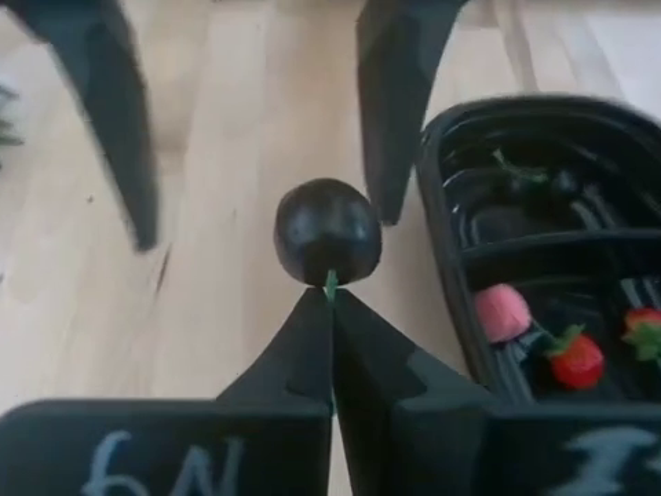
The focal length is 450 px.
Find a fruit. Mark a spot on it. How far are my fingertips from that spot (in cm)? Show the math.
Where the fingertips would meet: pixel (323, 322), depth ≈ 10.9 cm
Fruit: pixel (327, 229), depth ≈ 10.2 cm
Ahead = object depth − fingertip depth = 10.2 − 10.9 = -0.7 cm
Right of the fingertips ≈ 0.0 cm
Down from the fingertips ≈ -2.2 cm
Distance = √(ahead² + right² + down²) = √((-0.7)² + 0.0² + (-2.2)²) = 2.3 cm
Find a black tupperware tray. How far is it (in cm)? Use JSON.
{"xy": [605, 250], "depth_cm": 23.8}
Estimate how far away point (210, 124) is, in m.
0.305
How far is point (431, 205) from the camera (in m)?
0.222
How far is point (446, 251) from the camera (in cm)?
21.0
